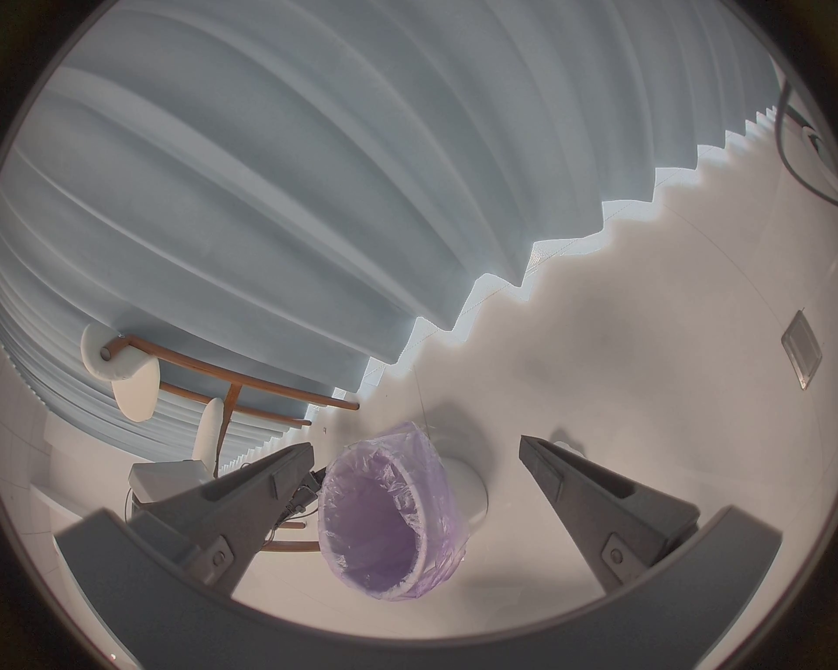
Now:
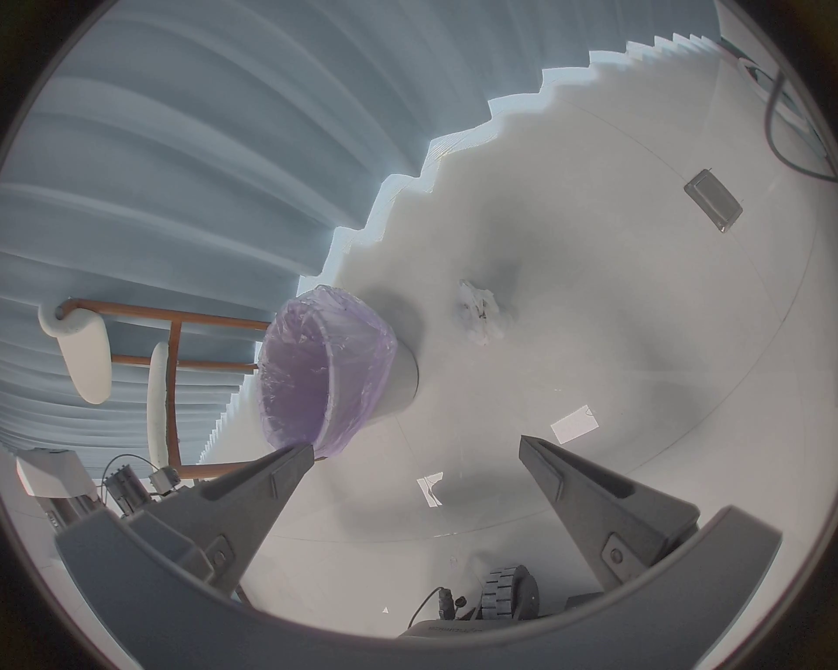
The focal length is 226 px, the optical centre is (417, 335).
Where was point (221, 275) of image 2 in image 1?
[290, 345]
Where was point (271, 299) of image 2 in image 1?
[334, 375]
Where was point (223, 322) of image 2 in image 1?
[284, 392]
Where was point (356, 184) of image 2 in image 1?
[449, 282]
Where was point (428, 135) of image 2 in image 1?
[533, 237]
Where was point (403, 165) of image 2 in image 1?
[503, 270]
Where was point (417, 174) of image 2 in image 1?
[517, 283]
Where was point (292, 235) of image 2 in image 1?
[372, 322]
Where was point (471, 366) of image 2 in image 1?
[545, 515]
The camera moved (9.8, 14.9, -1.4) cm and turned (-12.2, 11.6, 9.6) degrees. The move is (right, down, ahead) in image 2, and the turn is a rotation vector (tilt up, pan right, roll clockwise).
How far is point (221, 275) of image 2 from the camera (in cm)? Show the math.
Same point in image 1: (290, 345)
Lens distortion: too large to triangulate
Depth ≈ 49.2 cm
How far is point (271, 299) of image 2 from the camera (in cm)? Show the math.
Same point in image 1: (334, 375)
Lens distortion: too large to triangulate
Depth ≈ 63.8 cm
